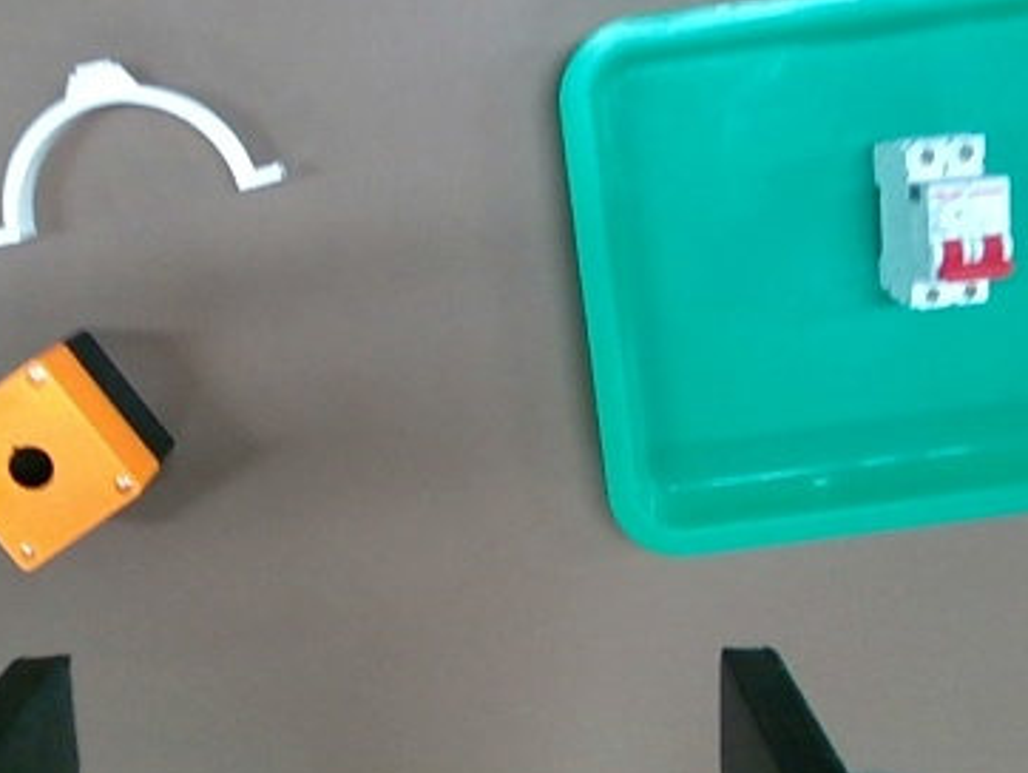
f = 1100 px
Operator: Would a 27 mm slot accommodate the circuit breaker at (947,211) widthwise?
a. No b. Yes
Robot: a. No
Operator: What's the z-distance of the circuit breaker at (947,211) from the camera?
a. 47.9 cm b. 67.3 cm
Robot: a. 47.9 cm
